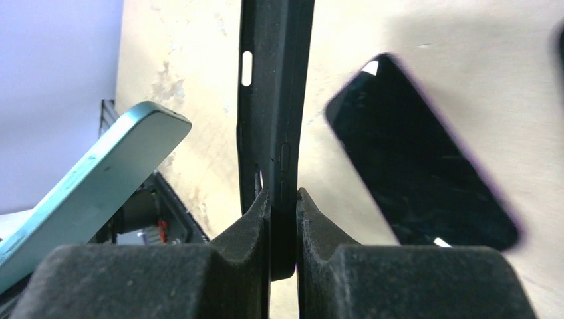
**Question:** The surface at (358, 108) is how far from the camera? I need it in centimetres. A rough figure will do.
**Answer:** About 21 cm.

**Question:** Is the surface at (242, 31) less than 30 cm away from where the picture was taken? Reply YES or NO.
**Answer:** YES

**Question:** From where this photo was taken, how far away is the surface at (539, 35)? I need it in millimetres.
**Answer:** Maybe 148 mm.

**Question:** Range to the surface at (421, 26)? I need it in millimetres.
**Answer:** It's 185 mm away.

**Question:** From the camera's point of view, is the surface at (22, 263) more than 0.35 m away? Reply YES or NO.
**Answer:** NO

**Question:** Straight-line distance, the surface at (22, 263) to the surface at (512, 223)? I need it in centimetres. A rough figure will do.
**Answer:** Straight line: 26 cm.

